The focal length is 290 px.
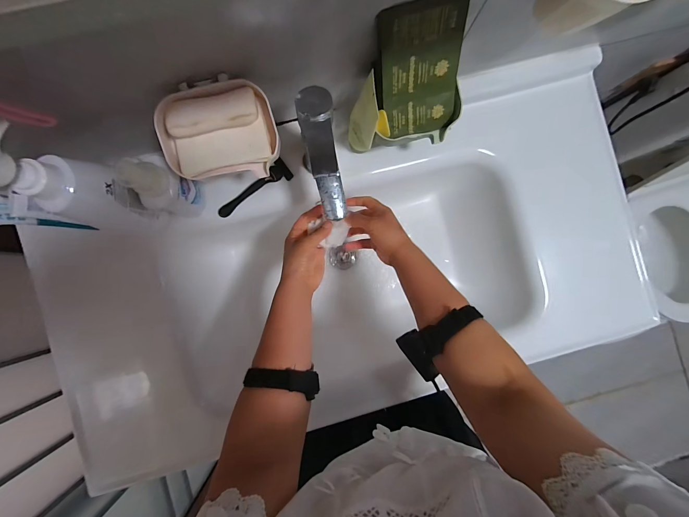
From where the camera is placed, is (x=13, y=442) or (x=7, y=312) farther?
(x=7, y=312)

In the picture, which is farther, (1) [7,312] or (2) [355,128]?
(1) [7,312]

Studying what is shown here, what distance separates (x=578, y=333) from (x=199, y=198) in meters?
0.833

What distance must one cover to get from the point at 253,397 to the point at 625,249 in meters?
0.673

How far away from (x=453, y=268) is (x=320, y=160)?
1.464ft

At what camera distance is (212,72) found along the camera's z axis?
0.324 metres

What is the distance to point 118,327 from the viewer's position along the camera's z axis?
1.721 feet

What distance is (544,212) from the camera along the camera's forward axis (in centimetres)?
68.2

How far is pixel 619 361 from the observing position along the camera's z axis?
57.85 inches

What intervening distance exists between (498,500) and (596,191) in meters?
0.598

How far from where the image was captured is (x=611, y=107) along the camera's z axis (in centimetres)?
76.9

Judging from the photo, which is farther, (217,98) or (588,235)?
(588,235)

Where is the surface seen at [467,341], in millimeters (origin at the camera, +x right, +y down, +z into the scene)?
(141, 96, 334)

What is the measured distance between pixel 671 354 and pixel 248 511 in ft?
6.701

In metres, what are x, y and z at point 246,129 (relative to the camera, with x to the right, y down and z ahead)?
(-0.115, -0.151, 0.340)

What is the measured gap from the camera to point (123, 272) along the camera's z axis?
53.0 centimetres

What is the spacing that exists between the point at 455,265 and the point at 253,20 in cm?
54.5

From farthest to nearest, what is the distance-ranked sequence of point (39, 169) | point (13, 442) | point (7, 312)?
1. point (7, 312)
2. point (13, 442)
3. point (39, 169)

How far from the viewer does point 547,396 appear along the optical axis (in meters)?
0.281

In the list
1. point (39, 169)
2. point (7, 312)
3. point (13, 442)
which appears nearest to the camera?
point (39, 169)

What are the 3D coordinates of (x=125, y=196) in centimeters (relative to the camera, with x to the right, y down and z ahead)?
(-28.2, -8.0, 37.5)

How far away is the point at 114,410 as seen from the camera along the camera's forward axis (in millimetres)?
505

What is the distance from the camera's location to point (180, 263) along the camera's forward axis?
0.513 meters
